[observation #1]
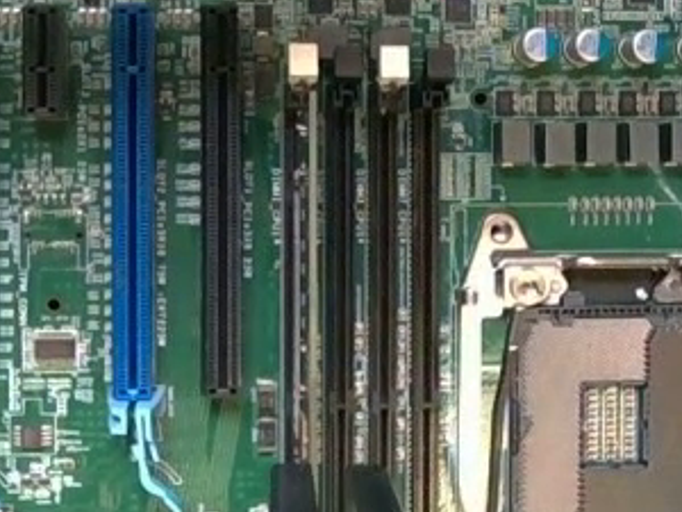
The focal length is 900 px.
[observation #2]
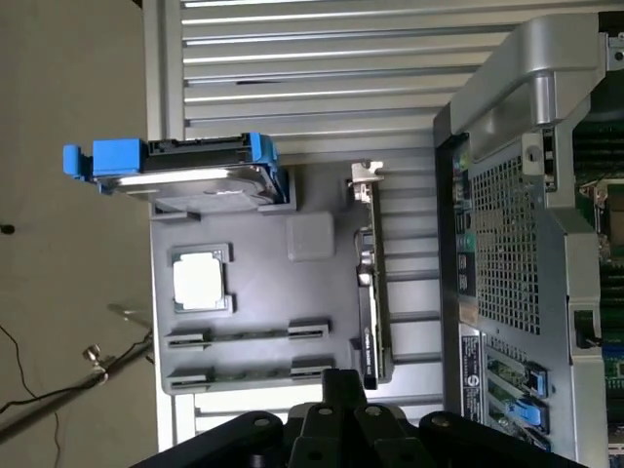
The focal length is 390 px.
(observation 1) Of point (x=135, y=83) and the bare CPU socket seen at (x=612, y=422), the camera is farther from the bare CPU socket seen at (x=612, y=422).
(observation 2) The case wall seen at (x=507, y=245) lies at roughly ten inches from the camera.
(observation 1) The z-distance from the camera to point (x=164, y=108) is eight inches.
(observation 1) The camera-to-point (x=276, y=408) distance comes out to nine inches.
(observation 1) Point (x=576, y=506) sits nine inches from the camera.
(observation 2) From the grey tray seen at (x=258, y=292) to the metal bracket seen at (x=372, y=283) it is five inches.
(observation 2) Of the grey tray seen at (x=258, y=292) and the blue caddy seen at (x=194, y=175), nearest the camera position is the blue caddy.
